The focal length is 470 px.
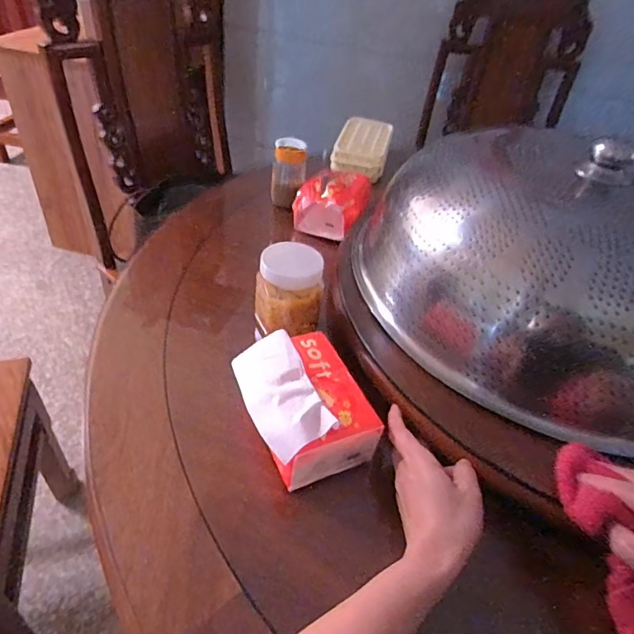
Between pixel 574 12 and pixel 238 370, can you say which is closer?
pixel 238 370

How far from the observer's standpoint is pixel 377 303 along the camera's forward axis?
21.85 inches

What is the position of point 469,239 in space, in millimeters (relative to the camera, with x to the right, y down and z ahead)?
(151, -77, 463)

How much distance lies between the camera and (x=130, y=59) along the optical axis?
100.5 cm

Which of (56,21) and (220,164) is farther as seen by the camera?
(220,164)

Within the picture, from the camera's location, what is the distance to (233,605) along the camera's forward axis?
352 millimetres

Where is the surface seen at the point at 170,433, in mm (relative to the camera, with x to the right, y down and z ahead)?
(-142, 113, 454)

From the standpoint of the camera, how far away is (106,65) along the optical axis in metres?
0.980

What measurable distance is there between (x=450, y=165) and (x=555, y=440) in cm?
31.3

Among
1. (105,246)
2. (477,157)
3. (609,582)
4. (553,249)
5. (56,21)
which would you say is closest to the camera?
(609,582)

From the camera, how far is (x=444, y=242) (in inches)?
18.82

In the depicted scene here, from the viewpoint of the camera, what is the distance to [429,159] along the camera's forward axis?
0.570m

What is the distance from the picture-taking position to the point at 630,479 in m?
0.369

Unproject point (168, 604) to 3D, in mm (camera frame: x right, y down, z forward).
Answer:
(-109, 212, 344)

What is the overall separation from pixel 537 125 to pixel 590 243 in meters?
1.172

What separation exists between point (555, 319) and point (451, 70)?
1.257 metres

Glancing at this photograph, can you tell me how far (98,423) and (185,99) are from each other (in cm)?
93.6

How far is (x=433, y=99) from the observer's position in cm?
148.6

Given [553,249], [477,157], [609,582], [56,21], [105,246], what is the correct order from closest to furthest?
[609,582]
[553,249]
[477,157]
[56,21]
[105,246]

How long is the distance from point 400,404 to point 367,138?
661 mm

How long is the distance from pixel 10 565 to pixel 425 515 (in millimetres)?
715

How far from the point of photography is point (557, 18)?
119.7 centimetres

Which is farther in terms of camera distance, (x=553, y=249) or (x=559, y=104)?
(x=559, y=104)
